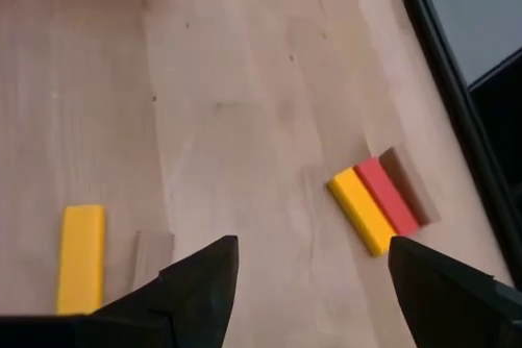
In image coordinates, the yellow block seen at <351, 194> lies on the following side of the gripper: right.
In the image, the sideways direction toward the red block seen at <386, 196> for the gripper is right.
